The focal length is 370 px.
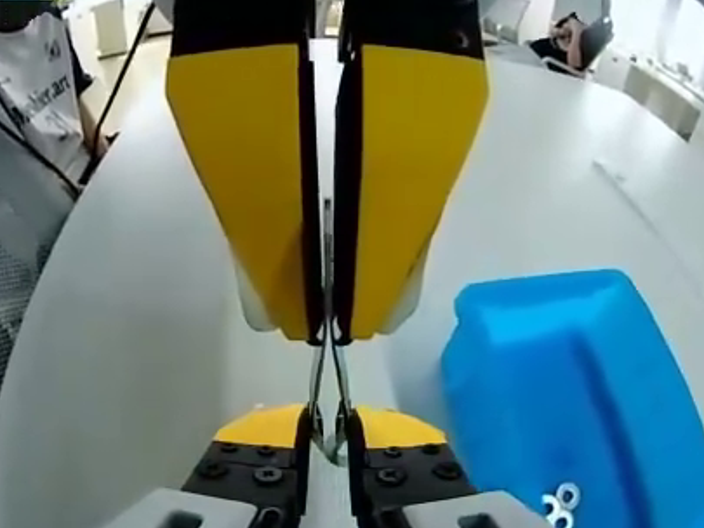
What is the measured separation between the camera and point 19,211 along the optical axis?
0.624ft

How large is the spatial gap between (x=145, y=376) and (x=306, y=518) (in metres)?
0.107

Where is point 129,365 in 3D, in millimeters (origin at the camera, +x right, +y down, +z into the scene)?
(-118, 56, 166)

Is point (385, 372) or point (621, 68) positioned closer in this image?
point (385, 372)

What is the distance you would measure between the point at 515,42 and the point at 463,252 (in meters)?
3.229

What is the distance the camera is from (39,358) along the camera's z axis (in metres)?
0.153

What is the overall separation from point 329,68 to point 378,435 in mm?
526

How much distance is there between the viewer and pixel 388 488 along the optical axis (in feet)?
0.220

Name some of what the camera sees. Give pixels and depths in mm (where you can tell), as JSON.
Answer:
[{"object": "container", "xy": [591, 393], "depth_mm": 176}, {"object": "tweezers", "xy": [327, 322]}]

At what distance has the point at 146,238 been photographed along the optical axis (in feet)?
0.750

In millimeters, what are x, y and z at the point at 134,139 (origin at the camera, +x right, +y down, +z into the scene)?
(-226, -128, 320)

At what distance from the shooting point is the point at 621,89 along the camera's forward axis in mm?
2050

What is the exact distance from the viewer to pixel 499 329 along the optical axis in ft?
0.582

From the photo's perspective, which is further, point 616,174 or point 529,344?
point 616,174

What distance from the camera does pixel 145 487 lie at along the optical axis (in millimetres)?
125

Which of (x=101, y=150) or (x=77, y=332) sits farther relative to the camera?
(x=101, y=150)

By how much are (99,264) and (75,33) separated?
10.632ft

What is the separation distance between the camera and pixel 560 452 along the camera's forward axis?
6.01 inches
